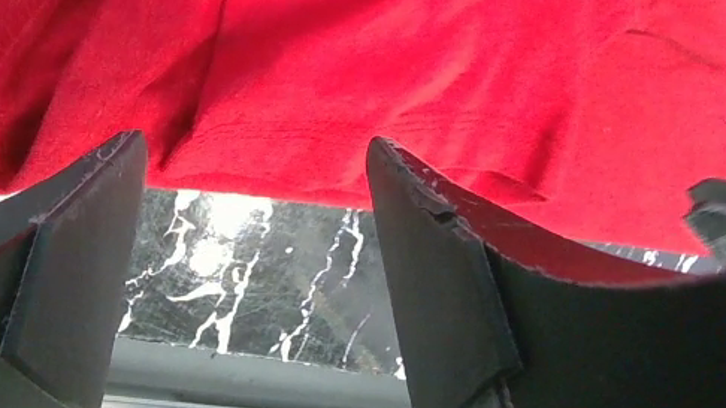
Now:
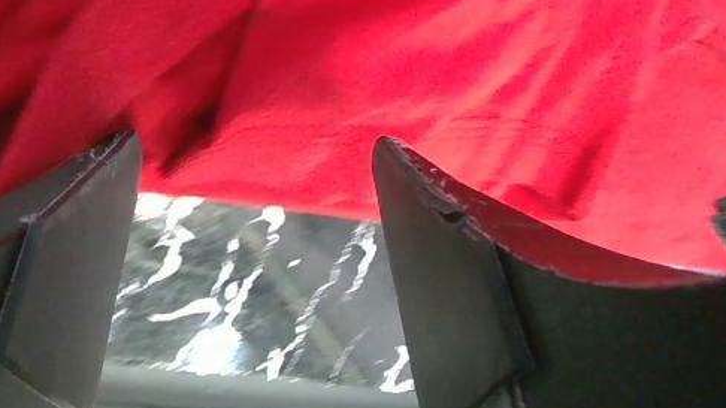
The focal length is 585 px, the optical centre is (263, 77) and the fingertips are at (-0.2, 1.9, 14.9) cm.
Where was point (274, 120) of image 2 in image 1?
[242, 117]
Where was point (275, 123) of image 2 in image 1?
[244, 120]
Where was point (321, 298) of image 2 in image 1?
[320, 283]
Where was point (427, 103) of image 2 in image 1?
[378, 99]
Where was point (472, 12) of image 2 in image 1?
[406, 20]
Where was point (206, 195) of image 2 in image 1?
[203, 187]
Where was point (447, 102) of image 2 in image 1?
[397, 97]
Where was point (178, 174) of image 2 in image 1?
[171, 167]
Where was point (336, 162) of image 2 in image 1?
[307, 153]
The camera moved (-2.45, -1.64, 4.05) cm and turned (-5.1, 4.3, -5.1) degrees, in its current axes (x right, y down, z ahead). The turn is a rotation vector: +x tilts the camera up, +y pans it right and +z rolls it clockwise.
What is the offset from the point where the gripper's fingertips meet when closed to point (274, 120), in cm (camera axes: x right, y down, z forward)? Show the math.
Match in image 1: (242, 117)
Lens distortion: small
With the camera's turn undone = (242, 117) rotated by (5.1, -4.3, 5.1) degrees = (197, 61)
Parallax in x = 197 - 274 = -77 px
Pixels from centre = 197 - 263 = -66 px
Depth = (focal length * move right - pixels from centre * move ahead) / parallax = (585 * (-2.45) - (-66) * 4.05) / (-77) = (-1433.25 - (-267.3)) / (-77) = -1165.95 / (-77) = 15.1 cm
Right of the camera = (x - centre x) * depth / focal length = (274 - 263) * 15.1 / 585 = 0.3 cm
Down from the camera = (y - centre y) * depth / focal length = (120 - 77) * 15.1 / 585 = 1.1 cm
From the fingertips = (right, down, depth) - fingertips = (0.3, 1.1, 15.1) - (-0.2, 1.9, 14.9) = (0.5, -0.8, 0.2) cm
Is that point where the fingertips would close? maybe
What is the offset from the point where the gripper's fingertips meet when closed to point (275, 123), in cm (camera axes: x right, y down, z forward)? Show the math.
Match in image 1: (244, 120)
Lens distortion: small
With the camera's turn undone = (244, 120) rotated by (5.1, -4.3, 5.1) degrees = (199, 64)
Parallax in x = 199 - 275 = -76 px
Pixels from centre = 199 - 263 = -64 px
Depth = (focal length * move right - pixels from centre * move ahead) / parallax = (585 * (-2.45) - (-64) * 4.05) / (-76) = (-1433.25 - (-259.2)) / (-76) = -1174.05 / (-76) = 15.4 cm
Right of the camera = (x - centre x) * depth / focal length = (275 - 263) * 15.4 / 585 = 0.3 cm
Down from the camera = (y - centre y) * depth / focal length = (123 - 77) * 15.4 / 585 = 1.2 cm
From the fingertips = (right, down, depth) - fingertips = (0.3, 1.2, 15.4) - (-0.2, 1.9, 14.9) = (0.5, -0.7, 0.5) cm
Is that point where the fingertips would close? maybe
